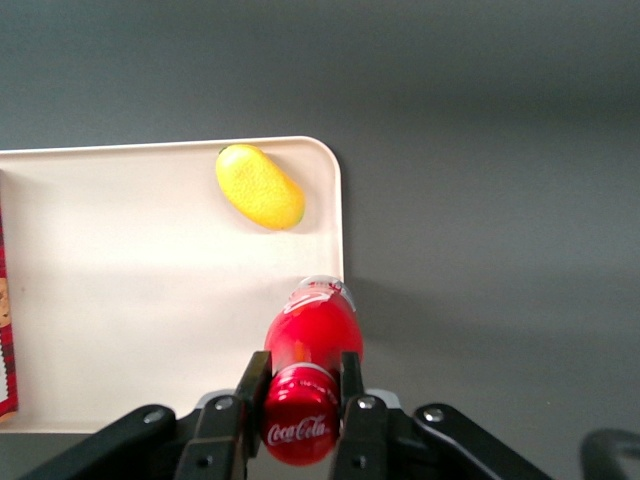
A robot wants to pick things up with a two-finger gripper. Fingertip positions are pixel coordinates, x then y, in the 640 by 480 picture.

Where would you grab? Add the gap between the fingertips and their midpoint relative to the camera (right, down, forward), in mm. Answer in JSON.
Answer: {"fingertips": [[236, 219], [290, 159]], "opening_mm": 69, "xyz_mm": [-52, -43, 330]}

